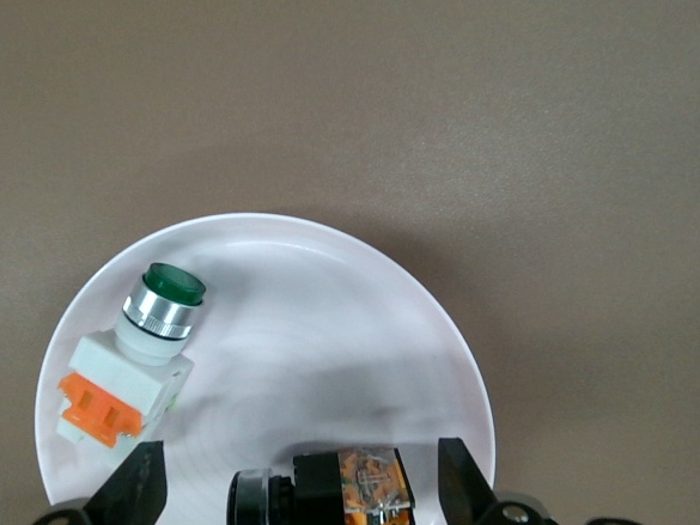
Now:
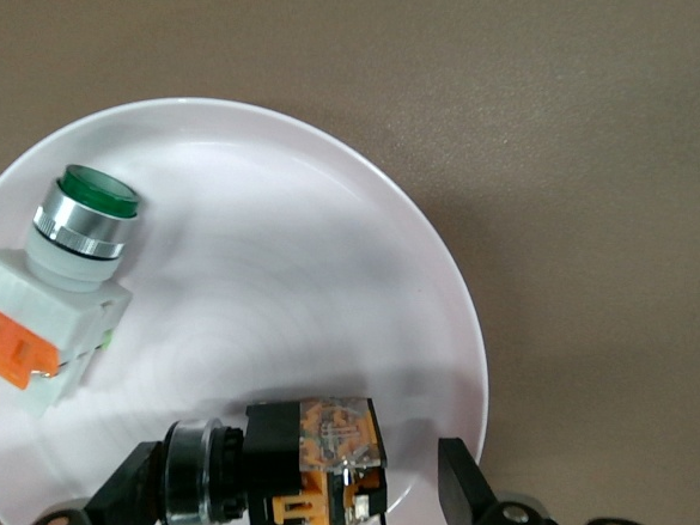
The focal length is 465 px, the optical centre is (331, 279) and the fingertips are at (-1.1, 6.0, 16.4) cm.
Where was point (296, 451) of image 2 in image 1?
[339, 496]
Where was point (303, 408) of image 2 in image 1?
[341, 458]
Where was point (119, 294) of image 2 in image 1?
[185, 365]
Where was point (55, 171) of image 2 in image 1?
[139, 267]
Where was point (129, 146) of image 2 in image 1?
[196, 245]
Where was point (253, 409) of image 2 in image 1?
[298, 460]
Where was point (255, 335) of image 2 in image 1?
[297, 394]
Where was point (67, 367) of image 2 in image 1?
[146, 428]
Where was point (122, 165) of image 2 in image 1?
[190, 259]
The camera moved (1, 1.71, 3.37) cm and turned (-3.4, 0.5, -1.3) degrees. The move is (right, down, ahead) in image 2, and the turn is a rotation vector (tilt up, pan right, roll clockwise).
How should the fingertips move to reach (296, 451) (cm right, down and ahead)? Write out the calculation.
Same point in image 1: (339, 496)
Lens distortion: small
Without the rotation = (339, 496) rotated by (3.4, -0.5, 1.3) degrees = (330, 463)
Shift in x = 330 − 296 = 34 px
Pixels from centre = 330 − 331 = -1 px
Depth = (focal length × move right − pixels from centre × move ahead) ÷ shift = (465 × 1 − (-1) × 3.37) ÷ 34 = (465 − (-3.37)) ÷ 34 = 468.37 ÷ 34 = 13.8 cm
Right of the camera = (x − centre x) × depth ÷ focal length = (296 − 331) × 13.8 ÷ 465 = -1.0 cm
Down from the camera = (y − centre y) × depth ÷ focal length = (451 − 279) × 13.8 ÷ 465 = 5.1 cm
From the fingertips = (right, down, depth) − fingertips = (-1.0, 5.1, 13.8) − (-1.1, 6.0, 16.4) = (0.1, -0.9, -2.6) cm
If I closed now, would that point be between the fingertips? maybe
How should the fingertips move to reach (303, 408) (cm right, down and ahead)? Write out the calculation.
Same point in image 1: (341, 458)
Lens distortion: small
Without the rotation = (341, 458) rotated by (3.4, -0.5, 1.3) degrees = (333, 427)
Shift in x = 333 − 303 = 30 px
Pixels from centre = 333 − 331 = 2 px
Depth = (focal length × move right − pixels from centre × move ahead) ÷ shift = (465 × 1 − 2 × 3.37) ÷ 30 = (465 − 6.74) ÷ 30 = 458.26 ÷ 30 = 15.3 cm
Right of the camera = (x − centre x) × depth ÷ focal length = (303 − 331) × 15.3 ÷ 465 = -0.9 cm
Down from the camera = (y − centre y) × depth ÷ focal length = (408 − 279) × 15.3 ÷ 465 = 4.2 cm
From the fingertips = (right, down, depth) − fingertips = (-0.9, 4.2, 15.3) − (-1.1, 6.0, 16.4) = (0.2, -1.8, -1.1) cm
If I closed now, would that point be between the fingertips? no
